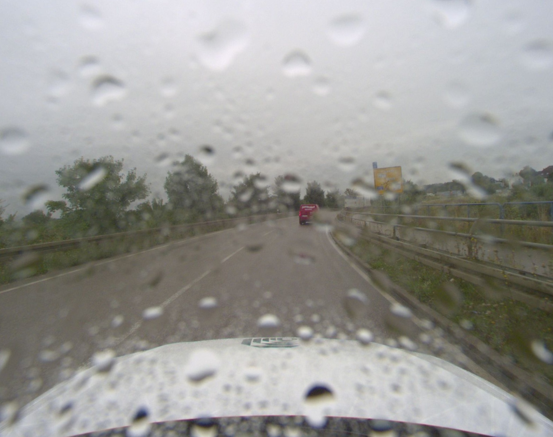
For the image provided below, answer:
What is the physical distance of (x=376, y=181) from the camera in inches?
1910

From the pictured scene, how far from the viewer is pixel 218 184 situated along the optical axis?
33.2m

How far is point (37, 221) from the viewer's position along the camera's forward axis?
47.0 ft

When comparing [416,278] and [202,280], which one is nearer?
[416,278]

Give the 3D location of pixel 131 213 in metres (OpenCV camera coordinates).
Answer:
(-7.95, -0.30, 18.44)

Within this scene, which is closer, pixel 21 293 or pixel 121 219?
pixel 21 293

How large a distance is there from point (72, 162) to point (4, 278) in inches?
445

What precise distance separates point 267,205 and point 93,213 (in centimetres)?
3483

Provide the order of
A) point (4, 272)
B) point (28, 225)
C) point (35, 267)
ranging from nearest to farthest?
point (4, 272) < point (35, 267) < point (28, 225)

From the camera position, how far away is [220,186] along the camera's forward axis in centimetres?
3312

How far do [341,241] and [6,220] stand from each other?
1466cm

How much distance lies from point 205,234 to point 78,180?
767 cm

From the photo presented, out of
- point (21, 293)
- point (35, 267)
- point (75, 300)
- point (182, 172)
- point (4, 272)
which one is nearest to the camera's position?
point (75, 300)

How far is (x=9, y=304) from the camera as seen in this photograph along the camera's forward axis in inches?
220

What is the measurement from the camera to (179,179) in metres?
31.5

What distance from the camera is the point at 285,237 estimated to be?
60.8ft

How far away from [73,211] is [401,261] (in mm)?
17045

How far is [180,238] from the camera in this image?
736 inches

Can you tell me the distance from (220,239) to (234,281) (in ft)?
33.5

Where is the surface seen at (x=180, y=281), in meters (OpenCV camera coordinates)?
(-2.10, 1.34, 7.41)

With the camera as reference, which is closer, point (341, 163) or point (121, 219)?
point (121, 219)

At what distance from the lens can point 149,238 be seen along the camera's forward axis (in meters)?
14.7

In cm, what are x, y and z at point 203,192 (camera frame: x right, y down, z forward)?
(-679, -240, 3125)
